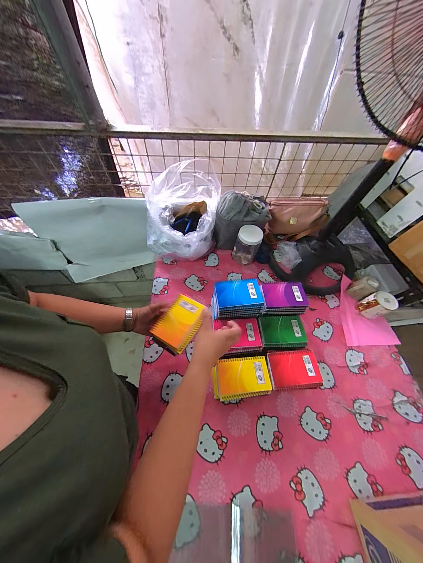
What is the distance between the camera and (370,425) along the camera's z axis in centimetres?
53.3

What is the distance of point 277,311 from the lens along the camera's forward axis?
54.1 cm

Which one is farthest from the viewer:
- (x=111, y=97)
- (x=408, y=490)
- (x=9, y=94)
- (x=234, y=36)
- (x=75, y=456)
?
(x=111, y=97)

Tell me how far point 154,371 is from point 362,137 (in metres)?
1.104

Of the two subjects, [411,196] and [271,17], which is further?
[271,17]

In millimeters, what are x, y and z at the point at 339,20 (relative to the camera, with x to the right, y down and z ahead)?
(690, -1412, 962)

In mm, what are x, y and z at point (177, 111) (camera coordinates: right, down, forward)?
(-193, -957, 1002)

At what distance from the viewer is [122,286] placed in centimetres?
120.1

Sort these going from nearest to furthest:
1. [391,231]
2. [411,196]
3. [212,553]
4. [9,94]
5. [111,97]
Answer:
[212,553] < [9,94] < [411,196] < [391,231] < [111,97]

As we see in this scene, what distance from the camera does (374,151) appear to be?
686mm

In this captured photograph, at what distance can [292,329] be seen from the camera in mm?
536

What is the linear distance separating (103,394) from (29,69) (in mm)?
960

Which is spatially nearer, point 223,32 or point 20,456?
point 20,456

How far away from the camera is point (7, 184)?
65.7cm

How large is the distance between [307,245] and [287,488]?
79.0 centimetres

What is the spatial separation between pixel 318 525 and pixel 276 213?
97.7 cm

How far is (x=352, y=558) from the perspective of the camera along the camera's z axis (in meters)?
0.402

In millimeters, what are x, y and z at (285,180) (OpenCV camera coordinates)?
(322, -439, 774)

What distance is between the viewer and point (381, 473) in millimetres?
479

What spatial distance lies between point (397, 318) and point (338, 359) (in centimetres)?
39.4

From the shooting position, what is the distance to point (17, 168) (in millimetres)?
623

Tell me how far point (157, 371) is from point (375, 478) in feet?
2.165

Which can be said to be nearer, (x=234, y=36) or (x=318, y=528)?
(x=318, y=528)
